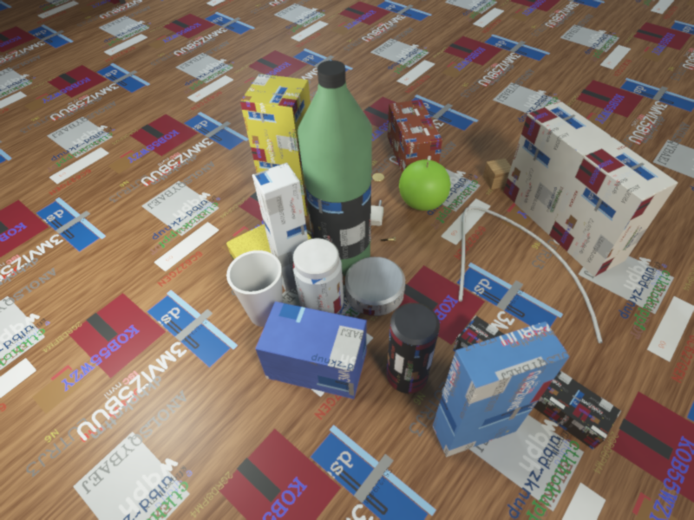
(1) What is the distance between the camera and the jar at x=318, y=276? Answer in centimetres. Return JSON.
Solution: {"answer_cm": 58.8}
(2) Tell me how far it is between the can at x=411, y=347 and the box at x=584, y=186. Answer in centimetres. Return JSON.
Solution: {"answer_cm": 35.4}
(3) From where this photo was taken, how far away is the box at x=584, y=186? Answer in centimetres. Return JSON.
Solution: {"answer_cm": 66.1}
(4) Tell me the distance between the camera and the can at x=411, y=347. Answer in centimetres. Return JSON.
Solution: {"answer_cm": 51.0}
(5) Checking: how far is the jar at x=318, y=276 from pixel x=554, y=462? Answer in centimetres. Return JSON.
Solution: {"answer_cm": 34.7}
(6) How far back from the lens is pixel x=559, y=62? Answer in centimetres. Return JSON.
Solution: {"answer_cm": 107.7}
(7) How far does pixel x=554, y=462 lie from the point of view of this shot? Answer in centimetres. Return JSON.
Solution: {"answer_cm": 55.2}
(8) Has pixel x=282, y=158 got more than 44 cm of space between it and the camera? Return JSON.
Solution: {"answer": true}
